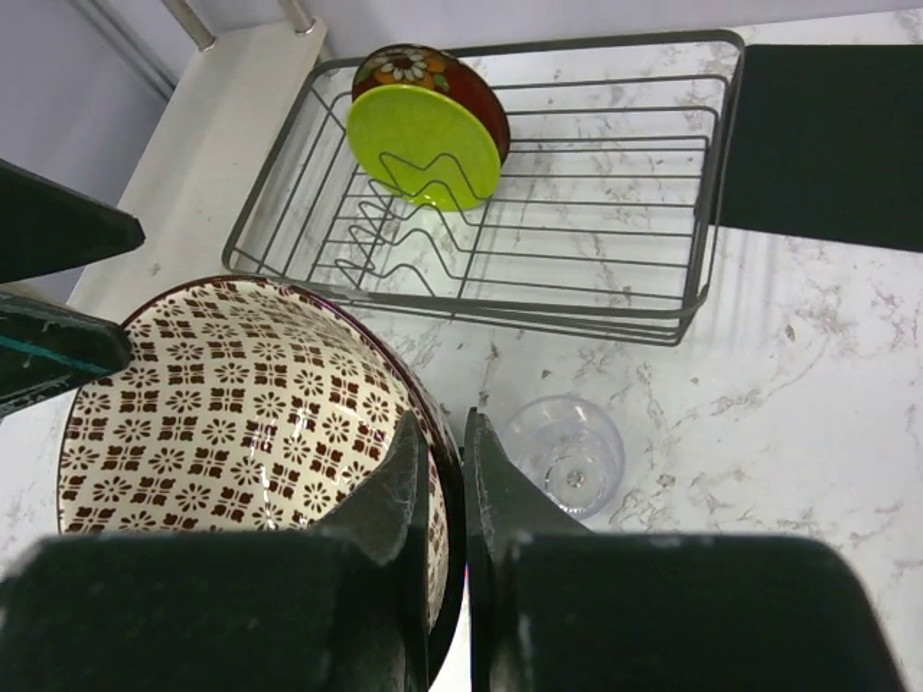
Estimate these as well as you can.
To slip past the small patterned bowl near (257, 402) without contact, should the gripper travel along the right or left part of the frame?
[a] right [b] left
[a] right
Would a gripper entering from the right border of the photo reach the small patterned bowl near (257, 402) sooner than one entering from the left border?
[a] yes [b] no
[b] no
